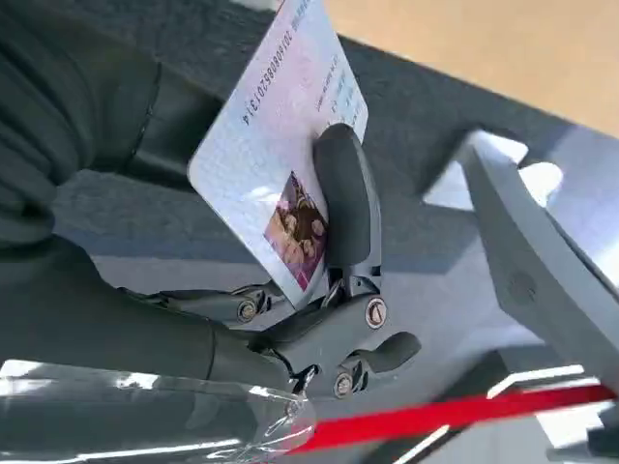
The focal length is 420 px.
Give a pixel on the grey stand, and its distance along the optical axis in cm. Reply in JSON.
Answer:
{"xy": [574, 301], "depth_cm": 100.9}

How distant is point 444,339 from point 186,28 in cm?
236.4

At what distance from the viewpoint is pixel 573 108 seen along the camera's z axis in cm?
36.3

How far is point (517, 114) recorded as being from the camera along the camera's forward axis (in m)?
1.388

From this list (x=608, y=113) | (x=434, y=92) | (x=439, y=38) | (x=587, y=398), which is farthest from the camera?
(x=434, y=92)

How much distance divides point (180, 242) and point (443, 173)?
94.8 cm

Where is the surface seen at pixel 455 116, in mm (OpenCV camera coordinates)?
(476, -378, 1329)

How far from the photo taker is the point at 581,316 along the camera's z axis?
989mm

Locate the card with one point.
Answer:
(279, 145)

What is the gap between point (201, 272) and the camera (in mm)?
1600

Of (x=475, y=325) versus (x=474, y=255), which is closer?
(x=474, y=255)

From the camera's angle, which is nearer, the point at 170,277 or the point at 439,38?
the point at 439,38

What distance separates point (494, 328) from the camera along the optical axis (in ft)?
9.094

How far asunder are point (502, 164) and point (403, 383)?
82.81 inches

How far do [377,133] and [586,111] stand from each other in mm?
957

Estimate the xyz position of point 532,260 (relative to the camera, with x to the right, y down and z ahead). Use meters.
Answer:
(0.633, 0.081, 1.133)

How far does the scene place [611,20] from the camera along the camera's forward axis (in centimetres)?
30.8

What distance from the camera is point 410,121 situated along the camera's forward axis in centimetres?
129.9

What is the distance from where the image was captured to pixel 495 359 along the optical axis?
3082mm
